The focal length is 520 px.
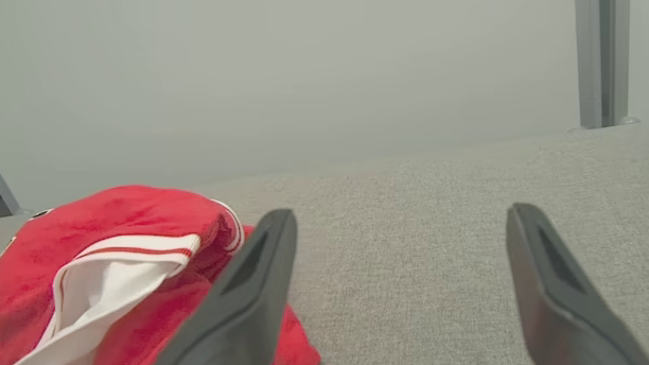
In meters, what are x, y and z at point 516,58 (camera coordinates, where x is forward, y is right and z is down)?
(0.698, 0.265, -0.171)

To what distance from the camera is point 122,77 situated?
833 millimetres

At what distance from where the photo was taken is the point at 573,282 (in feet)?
0.268

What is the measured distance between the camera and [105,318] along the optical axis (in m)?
0.209

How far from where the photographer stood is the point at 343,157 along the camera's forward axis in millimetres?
819

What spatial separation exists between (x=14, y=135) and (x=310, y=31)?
533mm

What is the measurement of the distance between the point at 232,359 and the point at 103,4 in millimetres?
812

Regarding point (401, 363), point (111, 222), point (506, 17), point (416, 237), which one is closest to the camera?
point (401, 363)

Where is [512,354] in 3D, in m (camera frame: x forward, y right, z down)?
(0.237, 0.088, 0.081)

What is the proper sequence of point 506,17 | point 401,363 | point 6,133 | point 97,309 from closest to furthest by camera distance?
point 97,309, point 401,363, point 506,17, point 6,133

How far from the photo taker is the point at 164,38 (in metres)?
0.788

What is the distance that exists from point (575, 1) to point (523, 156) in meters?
0.353

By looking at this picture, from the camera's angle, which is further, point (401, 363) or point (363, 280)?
point (363, 280)

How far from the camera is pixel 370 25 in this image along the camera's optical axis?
720mm

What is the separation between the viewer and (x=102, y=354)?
211 mm

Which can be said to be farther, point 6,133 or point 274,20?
point 6,133

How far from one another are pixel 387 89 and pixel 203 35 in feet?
0.899

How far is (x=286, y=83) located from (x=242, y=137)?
0.120 metres

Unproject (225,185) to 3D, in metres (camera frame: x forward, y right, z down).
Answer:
(0.530, -0.096, 0.003)

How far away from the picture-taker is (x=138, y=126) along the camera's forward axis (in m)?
0.869

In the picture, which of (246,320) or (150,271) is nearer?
(246,320)

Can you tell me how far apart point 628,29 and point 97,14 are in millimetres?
741

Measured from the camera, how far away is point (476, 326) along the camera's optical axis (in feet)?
0.848
